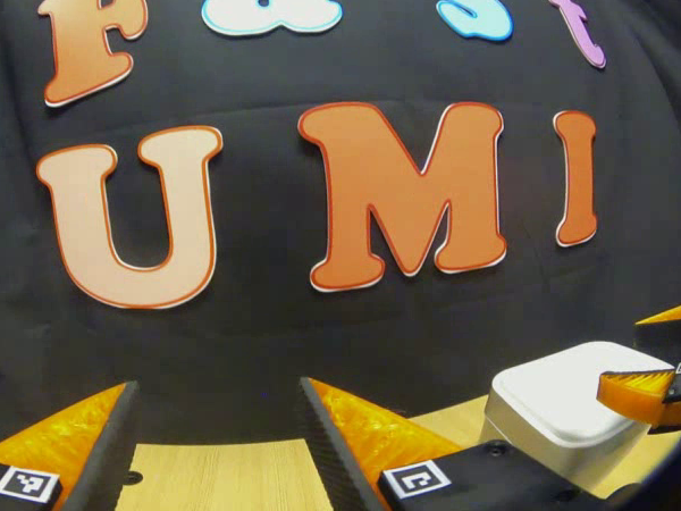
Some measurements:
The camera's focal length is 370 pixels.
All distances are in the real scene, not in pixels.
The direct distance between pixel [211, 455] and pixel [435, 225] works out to 25 in.
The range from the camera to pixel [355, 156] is 20 in.
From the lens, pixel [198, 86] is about 17 in away.
